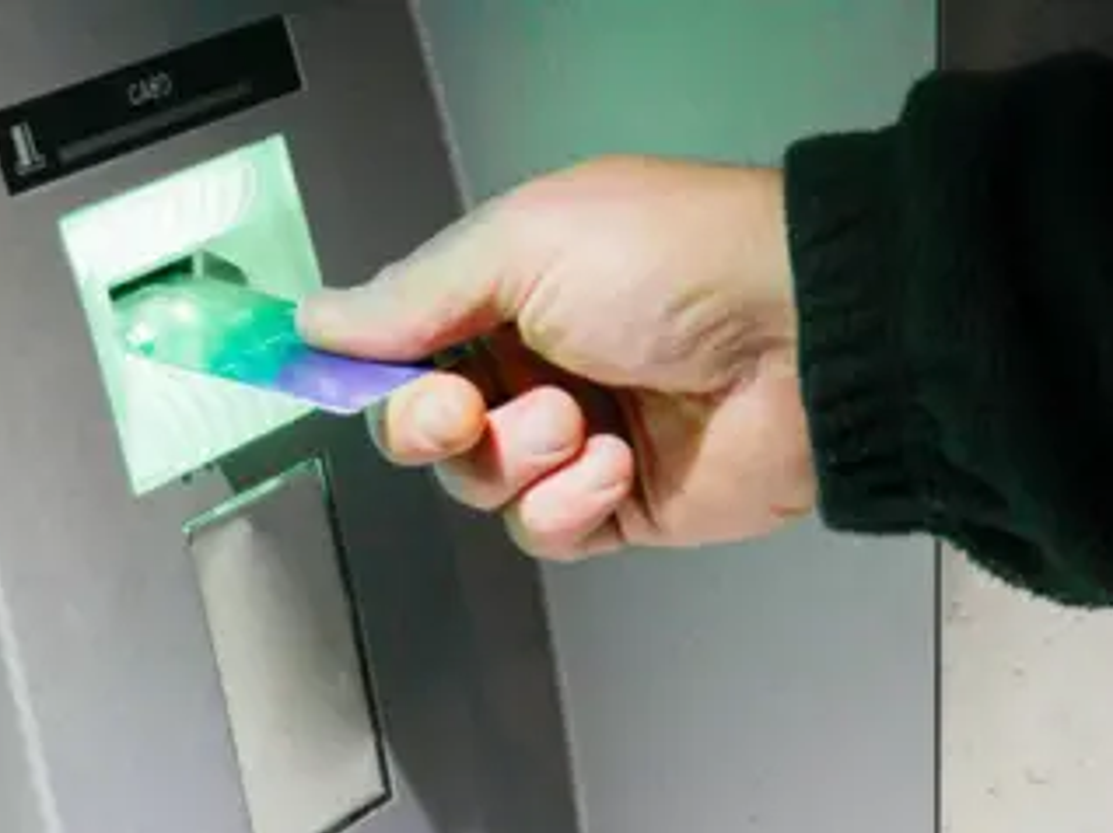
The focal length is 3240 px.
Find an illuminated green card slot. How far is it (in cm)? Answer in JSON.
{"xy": [180, 243], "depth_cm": 72.9}
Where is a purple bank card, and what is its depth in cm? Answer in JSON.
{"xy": [250, 344], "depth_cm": 71.9}
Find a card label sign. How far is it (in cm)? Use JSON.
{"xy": [141, 103], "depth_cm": 70.3}
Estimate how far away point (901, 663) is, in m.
0.783
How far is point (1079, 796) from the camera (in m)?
0.824
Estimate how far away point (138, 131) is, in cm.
70.3
